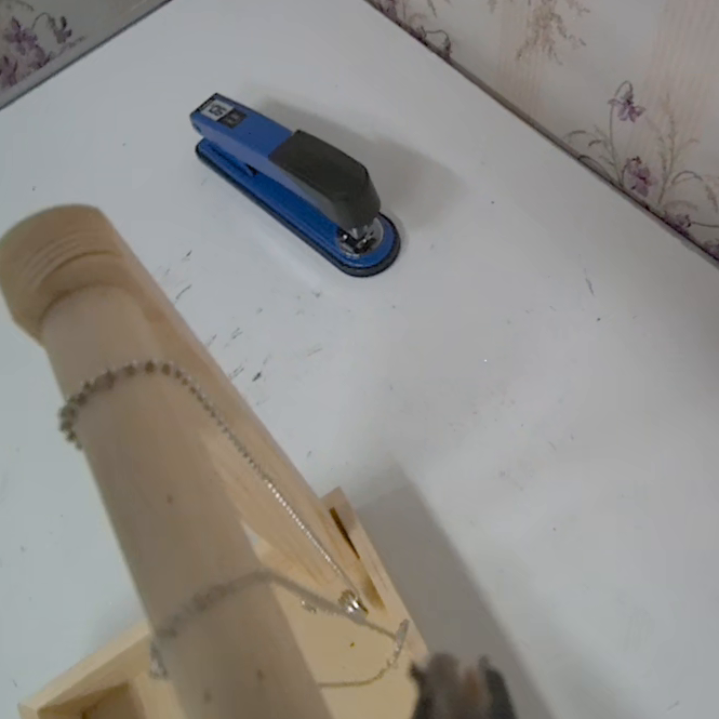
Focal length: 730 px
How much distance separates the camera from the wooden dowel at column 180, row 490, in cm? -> 11.6 centimeters
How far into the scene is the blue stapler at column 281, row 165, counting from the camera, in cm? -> 40.5 centimeters
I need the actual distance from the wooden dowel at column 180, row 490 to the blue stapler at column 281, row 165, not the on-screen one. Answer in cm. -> 30.8 centimeters
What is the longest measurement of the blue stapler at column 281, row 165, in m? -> 0.149 meters
